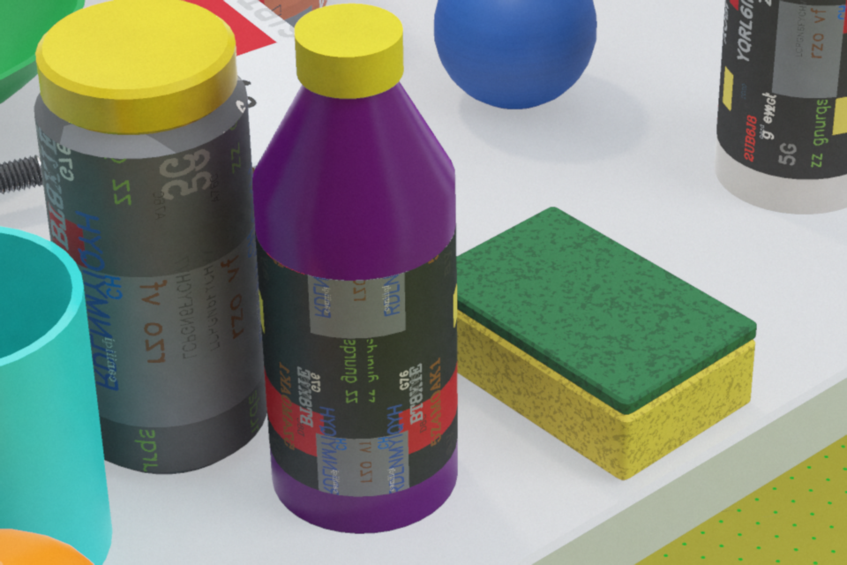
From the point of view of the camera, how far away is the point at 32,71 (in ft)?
2.893

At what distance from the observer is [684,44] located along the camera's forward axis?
956 mm

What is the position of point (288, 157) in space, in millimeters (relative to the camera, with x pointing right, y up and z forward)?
(-37, 35, 658)

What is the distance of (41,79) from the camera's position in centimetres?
67.3

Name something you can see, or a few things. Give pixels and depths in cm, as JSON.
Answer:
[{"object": "sponge", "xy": [598, 342], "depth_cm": 73.9}]

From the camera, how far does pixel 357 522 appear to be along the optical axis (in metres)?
0.714

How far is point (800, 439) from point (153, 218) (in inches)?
9.27

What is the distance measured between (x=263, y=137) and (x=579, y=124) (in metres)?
0.185

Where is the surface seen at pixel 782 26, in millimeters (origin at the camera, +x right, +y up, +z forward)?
(123, 88, 813)

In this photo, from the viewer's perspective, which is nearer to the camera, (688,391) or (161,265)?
(161,265)

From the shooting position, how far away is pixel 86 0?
993 mm

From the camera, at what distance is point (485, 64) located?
0.882m

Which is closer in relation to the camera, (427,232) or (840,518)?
(427,232)

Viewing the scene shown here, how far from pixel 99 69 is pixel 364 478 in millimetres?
145

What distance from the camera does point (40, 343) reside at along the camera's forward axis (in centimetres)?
64.5

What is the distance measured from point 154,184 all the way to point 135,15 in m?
0.055

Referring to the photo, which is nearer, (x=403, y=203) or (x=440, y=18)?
(x=403, y=203)

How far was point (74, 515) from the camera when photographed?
683 millimetres
